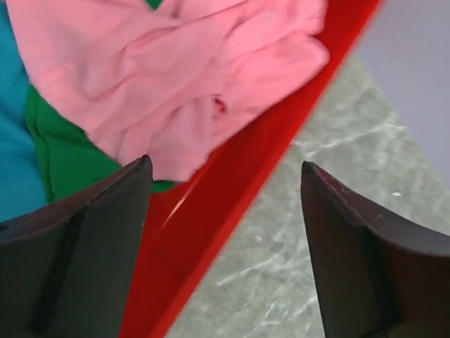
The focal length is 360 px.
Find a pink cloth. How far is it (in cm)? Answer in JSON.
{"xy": [163, 82], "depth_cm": 27.9}
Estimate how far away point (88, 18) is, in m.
0.249
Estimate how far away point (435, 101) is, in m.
0.474
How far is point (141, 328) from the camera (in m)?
0.266
